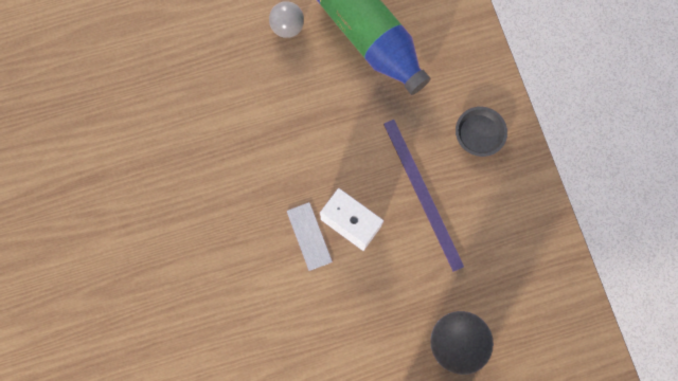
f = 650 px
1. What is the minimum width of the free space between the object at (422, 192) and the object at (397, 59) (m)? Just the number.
0.04
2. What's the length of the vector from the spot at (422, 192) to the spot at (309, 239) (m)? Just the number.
0.14
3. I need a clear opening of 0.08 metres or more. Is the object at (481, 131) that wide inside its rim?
Nope
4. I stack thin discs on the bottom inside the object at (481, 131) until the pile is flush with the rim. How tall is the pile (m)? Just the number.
0.01
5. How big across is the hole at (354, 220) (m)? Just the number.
0.01
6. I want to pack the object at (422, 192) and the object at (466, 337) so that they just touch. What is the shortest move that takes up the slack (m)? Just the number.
0.05
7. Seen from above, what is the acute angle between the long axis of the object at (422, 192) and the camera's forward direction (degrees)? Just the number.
25
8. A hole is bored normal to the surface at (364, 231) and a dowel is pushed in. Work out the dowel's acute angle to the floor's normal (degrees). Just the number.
1
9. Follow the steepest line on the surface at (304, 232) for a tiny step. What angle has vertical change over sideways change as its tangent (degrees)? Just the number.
0
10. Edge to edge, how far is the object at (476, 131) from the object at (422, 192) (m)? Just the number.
0.06
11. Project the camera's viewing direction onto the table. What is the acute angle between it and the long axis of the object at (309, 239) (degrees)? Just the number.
22
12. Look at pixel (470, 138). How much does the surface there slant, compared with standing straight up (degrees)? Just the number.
90
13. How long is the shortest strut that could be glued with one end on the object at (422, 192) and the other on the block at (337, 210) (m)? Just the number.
0.06
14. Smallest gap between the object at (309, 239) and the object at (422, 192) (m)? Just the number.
0.12
